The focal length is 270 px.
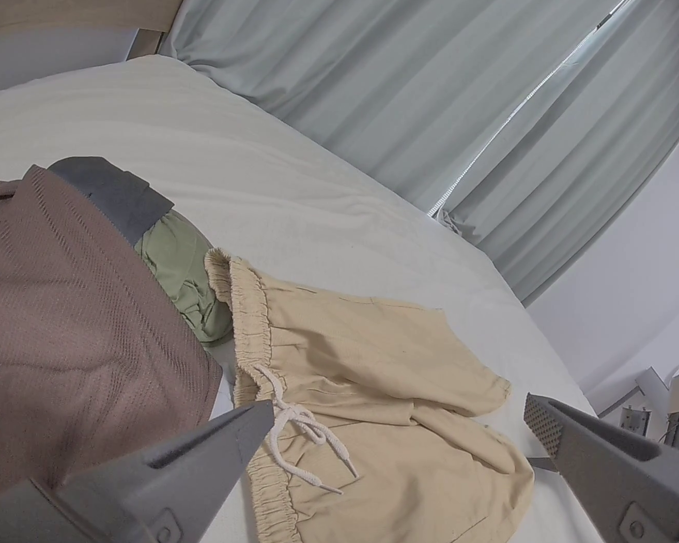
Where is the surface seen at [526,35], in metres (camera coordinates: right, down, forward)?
(0.759, -1.058, 0.736)

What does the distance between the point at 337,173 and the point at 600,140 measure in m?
1.61

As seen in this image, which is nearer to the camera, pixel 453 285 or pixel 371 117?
pixel 453 285

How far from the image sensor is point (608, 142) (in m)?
1.01

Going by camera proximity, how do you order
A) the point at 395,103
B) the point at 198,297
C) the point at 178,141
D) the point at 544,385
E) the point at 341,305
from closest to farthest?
the point at 198,297 → the point at 341,305 → the point at 178,141 → the point at 544,385 → the point at 395,103

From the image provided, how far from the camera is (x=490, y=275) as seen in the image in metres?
1.18

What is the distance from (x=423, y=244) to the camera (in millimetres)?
866

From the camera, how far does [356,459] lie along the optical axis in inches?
8.68

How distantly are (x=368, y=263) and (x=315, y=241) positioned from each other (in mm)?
120

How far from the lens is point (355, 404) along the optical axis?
0.26 meters

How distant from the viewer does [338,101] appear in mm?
975

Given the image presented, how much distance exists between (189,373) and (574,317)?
2.38 metres

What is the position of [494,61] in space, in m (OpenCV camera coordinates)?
(0.624, -0.922, 0.834)

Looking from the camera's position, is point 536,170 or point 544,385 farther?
point 536,170

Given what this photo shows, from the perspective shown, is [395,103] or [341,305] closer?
[341,305]

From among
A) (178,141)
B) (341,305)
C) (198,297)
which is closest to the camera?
(198,297)

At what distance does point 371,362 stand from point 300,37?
110.3 centimetres

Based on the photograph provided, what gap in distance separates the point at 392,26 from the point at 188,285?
1.13 meters

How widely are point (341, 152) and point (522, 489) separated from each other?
1234 millimetres

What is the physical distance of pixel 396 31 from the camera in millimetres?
787

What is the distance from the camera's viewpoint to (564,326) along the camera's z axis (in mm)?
1622

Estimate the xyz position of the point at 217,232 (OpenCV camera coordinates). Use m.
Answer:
(-0.164, -0.051, 0.350)

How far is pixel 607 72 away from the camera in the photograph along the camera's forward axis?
72.8 centimetres
